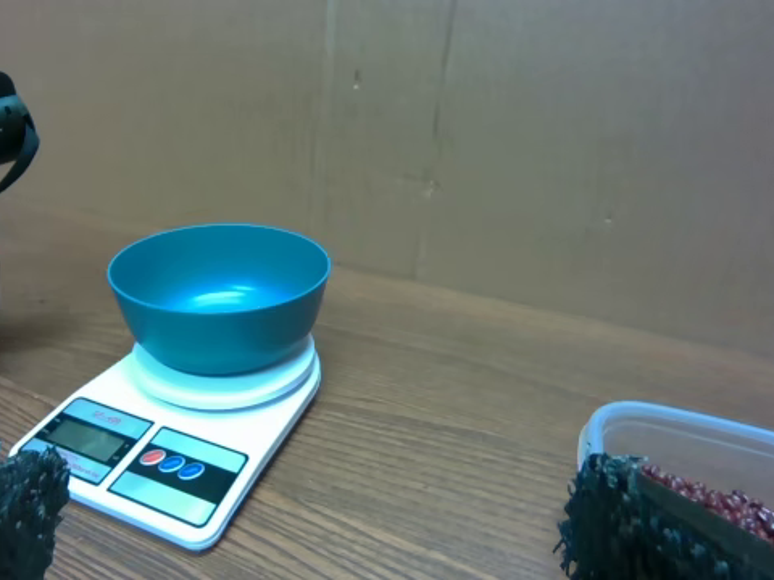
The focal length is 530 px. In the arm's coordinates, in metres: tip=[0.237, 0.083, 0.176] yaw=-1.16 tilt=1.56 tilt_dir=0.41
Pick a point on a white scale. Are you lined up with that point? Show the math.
White scale: at (168, 435)
Going straight down, the gripper lands: below the image
Gap right in the image ≈ -0.092 m
Gap up in the image ≈ 0.196 m
Image right, in the arm's axes = (cos(yaw), sin(yaw)) = (cos(-1.16), sin(-1.16)) = (0.399, -0.917)
Image up, in the arm's axes = (-sin(yaw), cos(yaw)) = (0.917, 0.399)
Move = gap right × image right + gap up × image up = -0.092 × (0.399, -0.917) + 0.196 × (0.917, 0.399) = (0.143, 0.163) m
Target = tip + move = (0.237, 0.083) + (0.143, 0.163) = (0.380, 0.246) m
Distance to move = √(0.143² + 0.163²) = 0.217 m
Lined up (within 0.02 m)? 0.217 ≥ 0.02, so no
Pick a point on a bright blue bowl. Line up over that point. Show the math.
Bright blue bowl: at (218, 284)
Going straight down, the gripper lands: below the image
Gap right in the image ≈ -0.089 m
Gap up in the image ≈ 0.362 m
Image right, in the arm's axes = (cos(yaw), sin(yaw)) = (cos(-1.16), sin(-1.16)) = (0.399, -0.917)
Image up, in the arm's axes = (-sin(yaw), cos(yaw)) = (0.917, 0.399)
Move = gap right × image right + gap up × image up = -0.089 × (0.399, -0.917) + 0.362 × (0.917, 0.399) = (0.296, 0.226) m
Target = tip + move = (0.237, 0.083) + (0.296, 0.226) = (0.533, 0.309) m
Distance to move = √(0.296² + 0.226²) = 0.372 m
Already lined up (within 0.02 m)? 0.372 ≥ 0.02, so no
